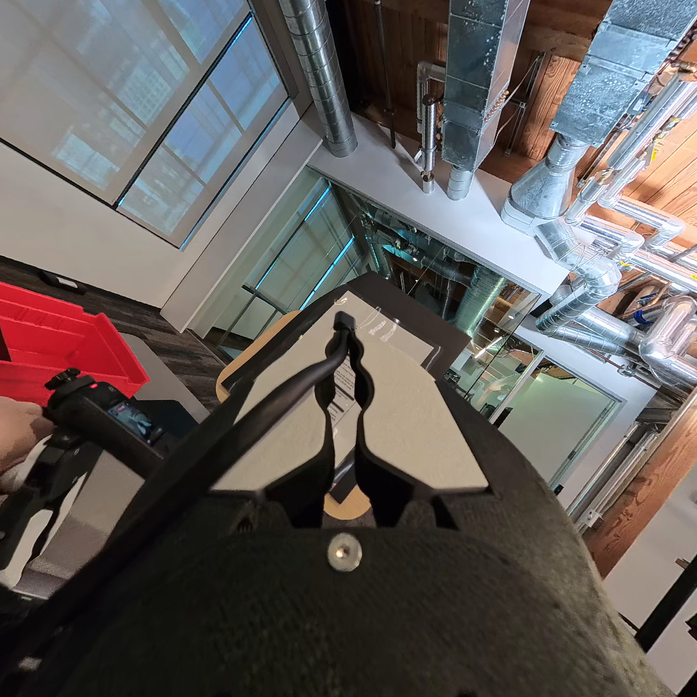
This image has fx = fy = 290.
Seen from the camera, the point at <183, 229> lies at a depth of 312 cm.
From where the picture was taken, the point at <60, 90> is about 193 cm away.
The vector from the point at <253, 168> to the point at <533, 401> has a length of 458 cm.
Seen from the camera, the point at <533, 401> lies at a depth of 401 cm.
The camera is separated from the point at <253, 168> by 326 cm.
